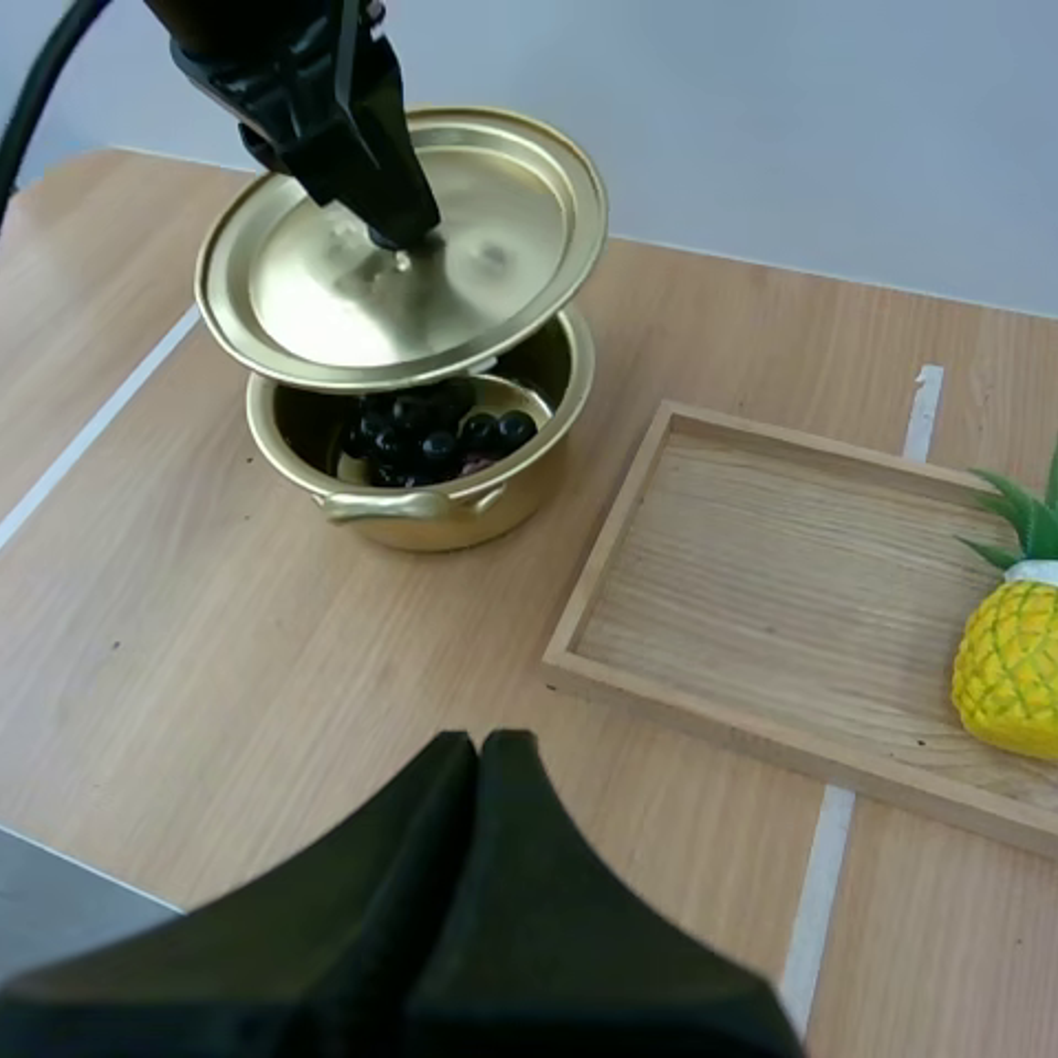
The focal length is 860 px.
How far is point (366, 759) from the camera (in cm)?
36.8
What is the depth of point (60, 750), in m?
0.381
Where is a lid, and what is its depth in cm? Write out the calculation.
Location: (320, 309)
Edge pixels: (216, 337), (596, 172)
Span in pixels = √((596 - 216)² + (337 - 172)²) = 414 px
Real span ≈ 16.9 cm
Depth = focal length · real span / span in pixels = 860 · 16.9 / 414 = 35.1 cm
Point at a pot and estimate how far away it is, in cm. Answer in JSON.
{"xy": [541, 375], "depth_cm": 44.3}
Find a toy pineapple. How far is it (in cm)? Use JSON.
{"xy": [1041, 671], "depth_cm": 30.1}
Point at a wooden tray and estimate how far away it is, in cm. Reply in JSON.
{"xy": [776, 594], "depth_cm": 38.9}
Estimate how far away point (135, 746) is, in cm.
37.9
